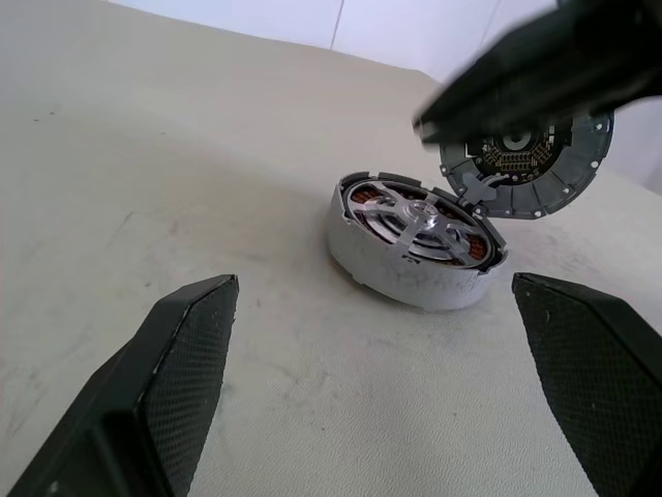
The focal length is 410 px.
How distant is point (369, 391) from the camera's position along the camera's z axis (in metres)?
0.15

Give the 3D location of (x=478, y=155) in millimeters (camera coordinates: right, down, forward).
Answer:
(77, -49, 212)

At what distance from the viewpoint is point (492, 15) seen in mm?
787

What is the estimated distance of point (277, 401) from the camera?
0.14 metres

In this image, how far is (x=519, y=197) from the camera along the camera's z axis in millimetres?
204

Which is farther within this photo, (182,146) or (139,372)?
(182,146)

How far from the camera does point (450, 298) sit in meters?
0.19

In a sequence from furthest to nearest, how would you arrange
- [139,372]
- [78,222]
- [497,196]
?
[497,196], [78,222], [139,372]

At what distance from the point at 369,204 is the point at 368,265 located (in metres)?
0.04

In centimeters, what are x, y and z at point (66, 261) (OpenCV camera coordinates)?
(-10.2, 0.5, 15.9)

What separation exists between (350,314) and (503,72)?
0.361 ft

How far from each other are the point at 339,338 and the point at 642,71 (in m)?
0.14

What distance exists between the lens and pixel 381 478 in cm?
12.3

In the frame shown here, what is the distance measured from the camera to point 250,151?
0.915 ft

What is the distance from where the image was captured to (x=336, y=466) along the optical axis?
0.12 meters

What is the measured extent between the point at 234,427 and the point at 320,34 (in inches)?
28.17

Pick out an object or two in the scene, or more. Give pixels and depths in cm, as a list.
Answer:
- motor housing (364,241): 18.1 cm
- lid (530,167): 19.8 cm
- spoked rotor (413,222): 19.5 cm

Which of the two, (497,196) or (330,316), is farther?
(497,196)
